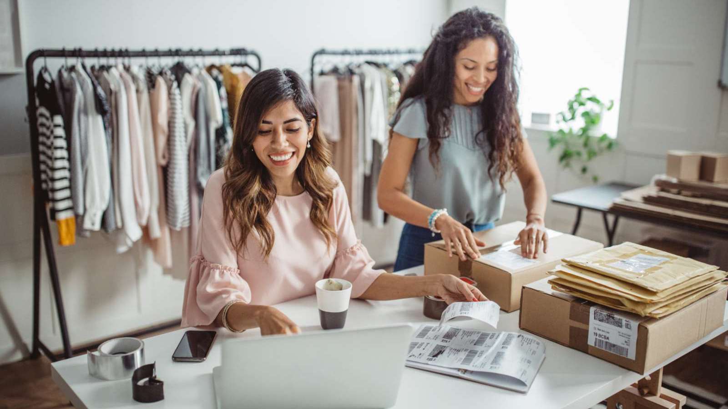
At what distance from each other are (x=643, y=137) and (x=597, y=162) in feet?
1.07

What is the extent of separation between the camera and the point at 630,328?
1.30 metres

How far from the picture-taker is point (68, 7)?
2812 millimetres

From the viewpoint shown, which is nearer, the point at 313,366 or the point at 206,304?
the point at 313,366

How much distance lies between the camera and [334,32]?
3.80 metres

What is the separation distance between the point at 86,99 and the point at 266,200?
142 cm

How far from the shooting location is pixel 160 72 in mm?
2844

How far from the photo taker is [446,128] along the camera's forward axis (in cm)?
202

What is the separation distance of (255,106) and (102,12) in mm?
1816

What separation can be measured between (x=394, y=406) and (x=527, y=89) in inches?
134

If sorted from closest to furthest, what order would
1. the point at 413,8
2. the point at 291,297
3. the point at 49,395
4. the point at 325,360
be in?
the point at 325,360, the point at 291,297, the point at 49,395, the point at 413,8

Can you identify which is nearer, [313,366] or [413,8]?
[313,366]

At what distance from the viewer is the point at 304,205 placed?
165cm

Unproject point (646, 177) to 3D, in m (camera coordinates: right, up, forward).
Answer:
(1.58, 0.15, 3.44)

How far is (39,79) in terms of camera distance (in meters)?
2.53

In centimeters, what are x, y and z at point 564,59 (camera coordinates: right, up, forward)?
(128, 93, 392)

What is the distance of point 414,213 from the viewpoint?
1940 mm

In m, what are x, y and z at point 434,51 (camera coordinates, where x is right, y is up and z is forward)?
(0.23, 0.50, 2.01)

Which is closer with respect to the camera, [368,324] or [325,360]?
[325,360]

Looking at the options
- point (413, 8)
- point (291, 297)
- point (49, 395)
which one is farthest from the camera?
point (413, 8)

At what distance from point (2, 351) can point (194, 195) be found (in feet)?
3.79

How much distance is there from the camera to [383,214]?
3.85 m

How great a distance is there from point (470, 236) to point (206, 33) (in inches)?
85.7
